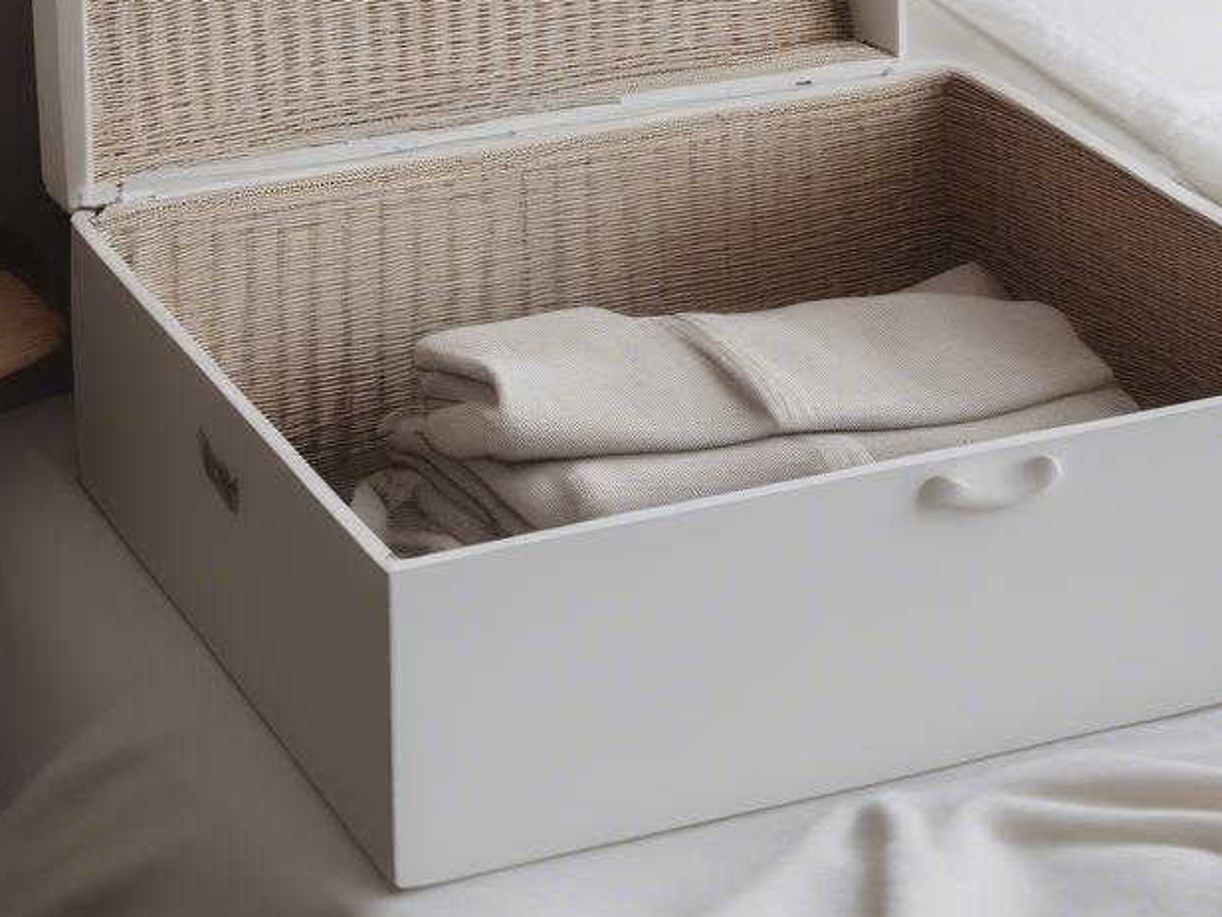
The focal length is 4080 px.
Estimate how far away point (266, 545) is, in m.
1.642
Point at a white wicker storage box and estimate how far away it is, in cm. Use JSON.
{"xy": [587, 28], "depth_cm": 201.0}
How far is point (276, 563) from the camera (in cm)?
163.3
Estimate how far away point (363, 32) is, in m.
1.955
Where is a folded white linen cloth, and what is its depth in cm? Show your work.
Pixel: (737, 349)
Endpoints: (353, 496), (1084, 349)
Span in the image = sqrt((1084 - 353)^2 + (496 - 349)^2) = 746 px
Actual span ≈ 32.4 cm
Depth = focal length * actual span / span in the image = 4080 * 32.4 / 746 = 177.2 cm
